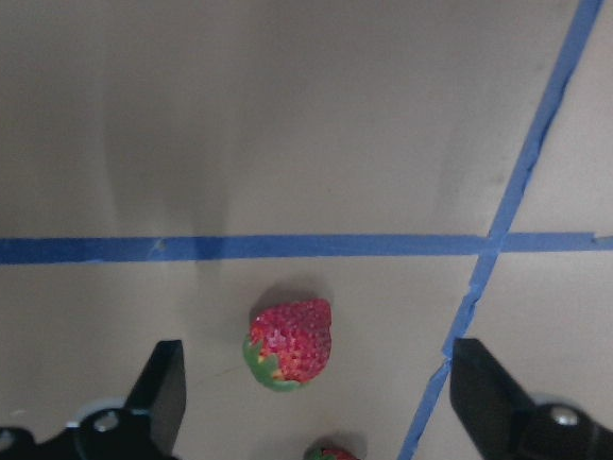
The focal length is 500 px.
distance left right from fingers to the strawberry at pixel 288,341, in cm?
left 0.9 cm
how far do the fingers have to go forward to get to the strawberry at pixel 288,341
A) 15.8 cm
B) 3.5 cm
C) 7.5 cm
D) 1.7 cm
D
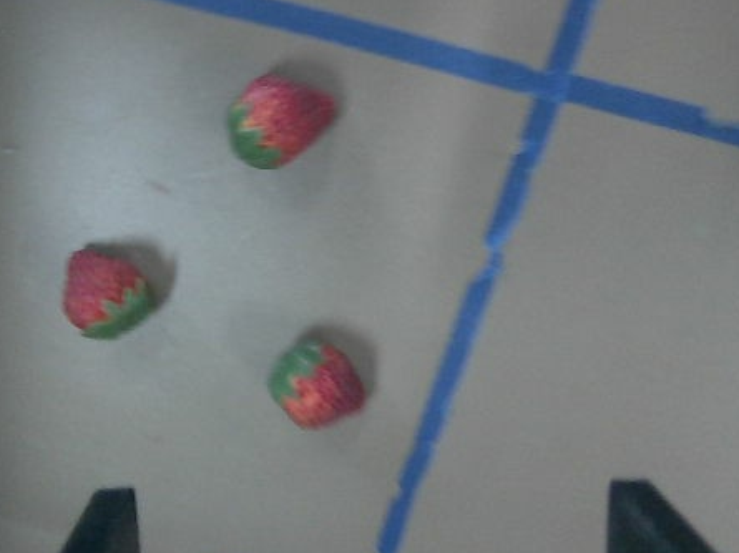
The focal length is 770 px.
distance left right from fingers to the strawberry at pixel 279,115?
A) right 2.3 cm
B) left 2.3 cm
B
how far do the fingers have to go forward to get to the strawberry at pixel 279,115
A) 6.0 cm
B) 10.3 cm
B
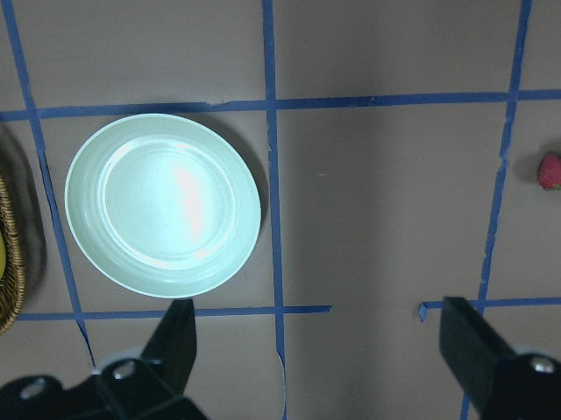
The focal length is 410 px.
distance left right from fingers to the plate at pixel 162,197?
A) left 14.8 cm
B) right 14.8 cm
A
how far do the fingers have to go forward to get to the plate at pixel 162,197
A) 27.1 cm
B) 81.9 cm
C) 142.3 cm
D) 47.1 cm
A
